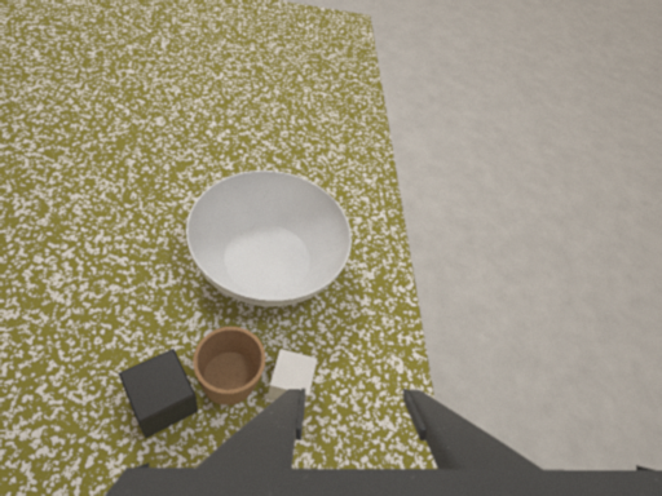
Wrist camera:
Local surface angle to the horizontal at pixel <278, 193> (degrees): 59
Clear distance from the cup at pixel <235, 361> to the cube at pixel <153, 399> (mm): 6
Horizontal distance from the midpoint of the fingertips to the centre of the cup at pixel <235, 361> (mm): 103
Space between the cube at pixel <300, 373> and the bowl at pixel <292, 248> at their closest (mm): 37
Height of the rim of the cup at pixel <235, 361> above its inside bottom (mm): 36
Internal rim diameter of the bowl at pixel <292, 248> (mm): 147
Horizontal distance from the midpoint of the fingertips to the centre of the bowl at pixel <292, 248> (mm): 213
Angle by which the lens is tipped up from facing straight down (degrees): 38
